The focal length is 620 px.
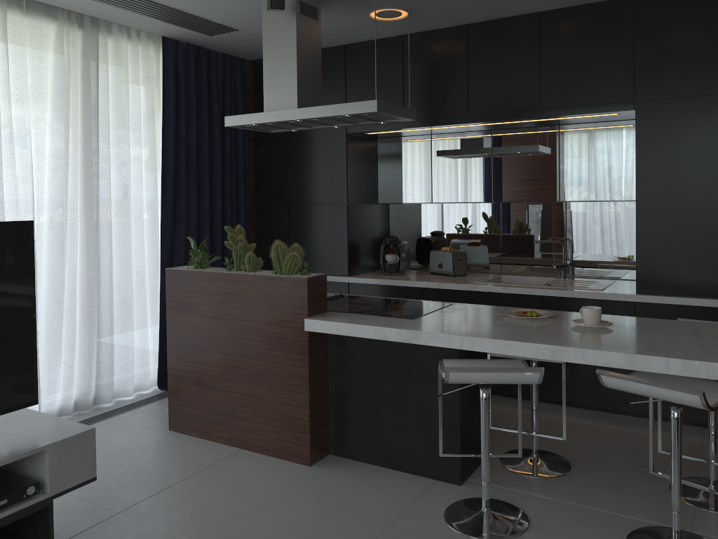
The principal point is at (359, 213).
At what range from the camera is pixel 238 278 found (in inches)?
132

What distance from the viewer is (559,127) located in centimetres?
441

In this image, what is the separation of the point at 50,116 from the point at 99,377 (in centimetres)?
173

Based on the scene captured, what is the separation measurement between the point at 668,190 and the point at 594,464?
5.30 feet

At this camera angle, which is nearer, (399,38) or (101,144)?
(101,144)

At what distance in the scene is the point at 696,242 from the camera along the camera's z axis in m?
3.56

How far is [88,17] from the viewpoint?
4.04m

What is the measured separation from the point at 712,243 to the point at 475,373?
201 cm

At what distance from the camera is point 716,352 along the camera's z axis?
2.32 meters

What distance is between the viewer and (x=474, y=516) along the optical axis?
259cm

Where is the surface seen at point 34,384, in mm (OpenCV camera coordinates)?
(-1234, 648, 2352)

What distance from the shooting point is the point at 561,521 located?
2.59 metres

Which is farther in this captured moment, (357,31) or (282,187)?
(282,187)

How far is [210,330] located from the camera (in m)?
3.49

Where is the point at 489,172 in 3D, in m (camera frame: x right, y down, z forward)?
(0.99, -0.31, 4.69)

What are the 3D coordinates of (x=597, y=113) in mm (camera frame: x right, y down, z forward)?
(1478, -624, 3834)

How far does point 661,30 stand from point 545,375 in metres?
2.23

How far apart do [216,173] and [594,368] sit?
3096mm

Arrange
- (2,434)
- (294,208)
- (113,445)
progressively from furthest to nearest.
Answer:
1. (294,208)
2. (113,445)
3. (2,434)

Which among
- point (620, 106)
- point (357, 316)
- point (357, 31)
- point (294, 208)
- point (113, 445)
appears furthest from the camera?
point (294, 208)

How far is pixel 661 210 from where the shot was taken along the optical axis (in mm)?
3653

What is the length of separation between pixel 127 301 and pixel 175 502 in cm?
181

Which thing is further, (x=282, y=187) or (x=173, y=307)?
(x=282, y=187)
